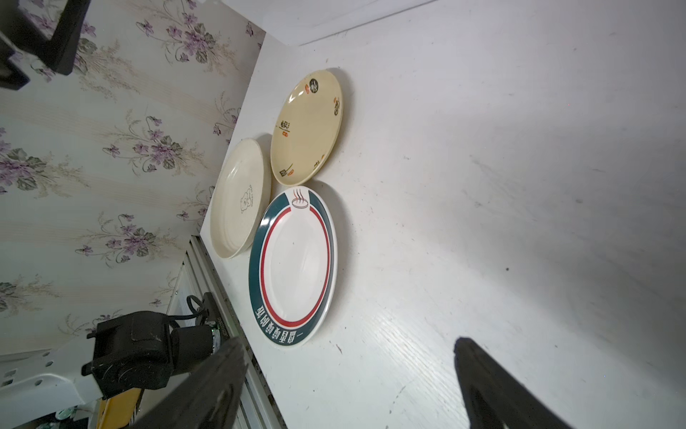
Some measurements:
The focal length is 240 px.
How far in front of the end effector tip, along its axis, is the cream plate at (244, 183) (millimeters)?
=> 358 millimeters.
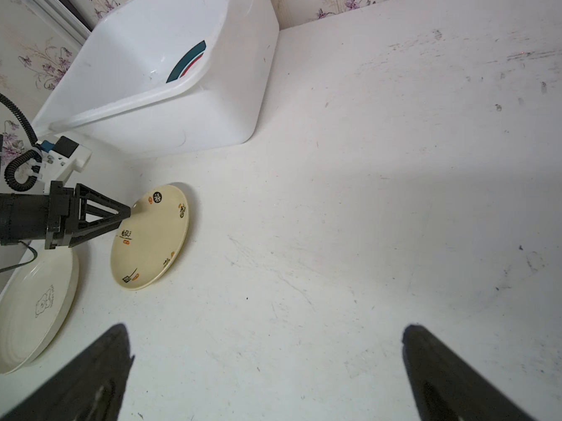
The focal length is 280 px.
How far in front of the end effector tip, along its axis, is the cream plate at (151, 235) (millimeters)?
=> 288 millimeters.
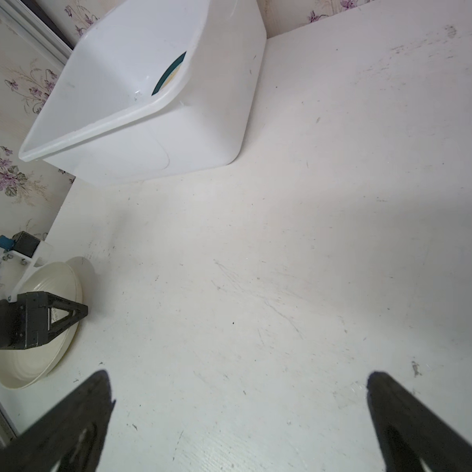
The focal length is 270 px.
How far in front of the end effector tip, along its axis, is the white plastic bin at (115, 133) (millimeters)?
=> 309 millimeters.
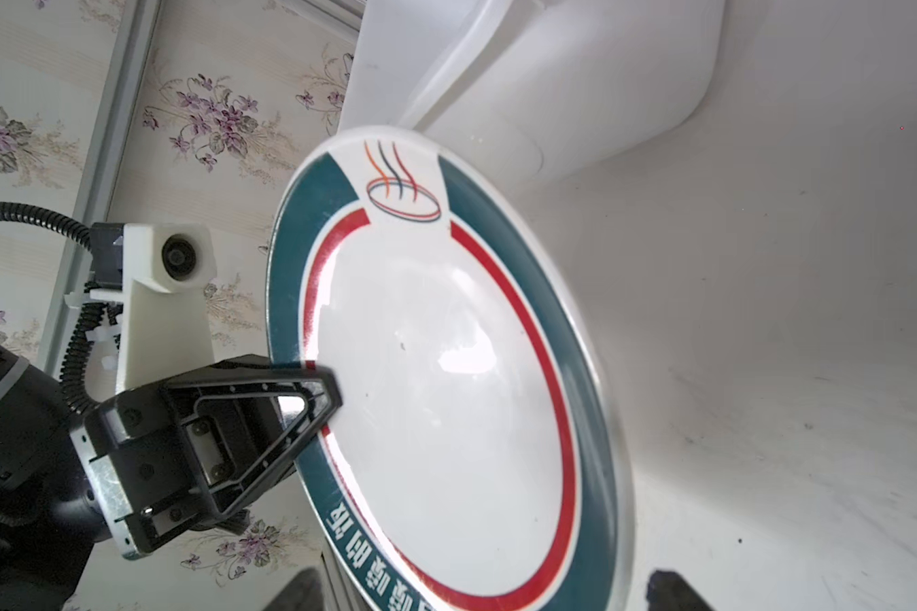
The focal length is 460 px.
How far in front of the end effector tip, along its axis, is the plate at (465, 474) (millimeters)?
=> 66 millimeters.
